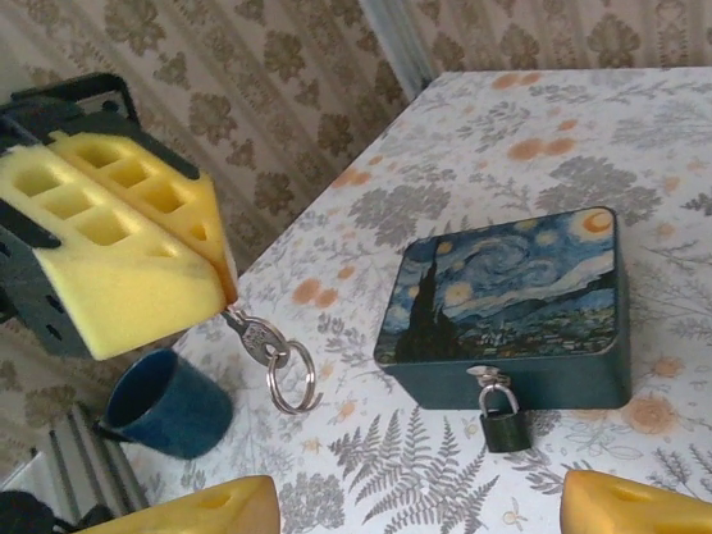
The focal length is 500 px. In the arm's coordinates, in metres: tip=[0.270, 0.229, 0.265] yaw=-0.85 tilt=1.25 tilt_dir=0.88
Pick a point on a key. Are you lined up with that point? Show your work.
Key: at (260, 341)
Spot straight below the gripper: below the picture
Offset right in the picture ≈ -0.043 m
Offset up in the picture ≈ 0.050 m
Picture right, in the arm's axes = (cos(yaw), sin(yaw)) = (cos(-0.85), sin(-0.85)) = (0.660, -0.751)
Picture up, in the arm's axes = (-sin(yaw), cos(yaw)) = (0.751, 0.660)
Move = offset right * picture right + offset up * picture up = -0.043 * (0.660, -0.751) + 0.050 * (0.751, 0.660) = (0.009, 0.065) m
Target = tip + move = (0.270, 0.229) + (0.009, 0.065) = (0.279, 0.294) m
Distance to move = sqrt(0.009^2 + 0.065^2) = 0.066 m
Lined up (within 0.02 m)? 0.066 >= 0.02, so no
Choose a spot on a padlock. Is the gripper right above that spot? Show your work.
Padlock: at (503, 423)
Spot straight below the gripper: below the picture
Offset right in the picture ≈ -0.035 m
Offset up in the picture ≈ 0.145 m
Picture right, in the arm's axes = (cos(yaw), sin(yaw)) = (cos(-0.85), sin(-0.85)) = (0.660, -0.751)
Picture up, in the arm's axes = (-sin(yaw), cos(yaw)) = (0.751, 0.660)
Move = offset right * picture right + offset up * picture up = -0.035 * (0.660, -0.751) + 0.145 * (0.751, 0.660) = (0.086, 0.122) m
Target = tip + move = (0.270, 0.229) + (0.086, 0.122) = (0.356, 0.351) m
Distance to move = sqrt(0.086^2 + 0.122^2) = 0.149 m
Lined up (within 0.02 m)? 0.149 >= 0.02, so no
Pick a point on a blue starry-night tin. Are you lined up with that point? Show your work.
Blue starry-night tin: at (512, 301)
Spot straight below the gripper: below the picture
Offset right in the picture ≈ -0.003 m
Offset up in the picture ≈ 0.205 m
Picture right, in the arm's axes = (cos(yaw), sin(yaw)) = (cos(-0.85), sin(-0.85)) = (0.660, -0.751)
Picture up, in the arm's axes = (-sin(yaw), cos(yaw)) = (0.751, 0.660)
Move = offset right * picture right + offset up * picture up = -0.003 * (0.660, -0.751) + 0.205 * (0.751, 0.660) = (0.152, 0.138) m
Target = tip + move = (0.270, 0.229) + (0.152, 0.138) = (0.422, 0.367) m
Distance to move = sqrt(0.152^2 + 0.138^2) = 0.205 m
Lined up (within 0.02 m)? 0.205 >= 0.02, so no
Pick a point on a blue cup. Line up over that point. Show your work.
Blue cup: at (167, 404)
Spot straight below the gripper: below the picture
Offset right in the picture ≈ -0.326 m
Offset up in the picture ≈ 0.216 m
Picture right, in the arm's axes = (cos(yaw), sin(yaw)) = (cos(-0.85), sin(-0.85)) = (0.660, -0.751)
Picture up, in the arm's axes = (-sin(yaw), cos(yaw)) = (0.751, 0.660)
Move = offset right * picture right + offset up * picture up = -0.326 * (0.660, -0.751) + 0.216 * (0.751, 0.660) = (-0.053, 0.387) m
Target = tip + move = (0.270, 0.229) + (-0.053, 0.387) = (0.217, 0.616) m
Distance to move = sqrt((-0.053)^2 + 0.387^2) = 0.391 m
Lined up to begin with (within 0.02 m)? 0.391 >= 0.02, so no
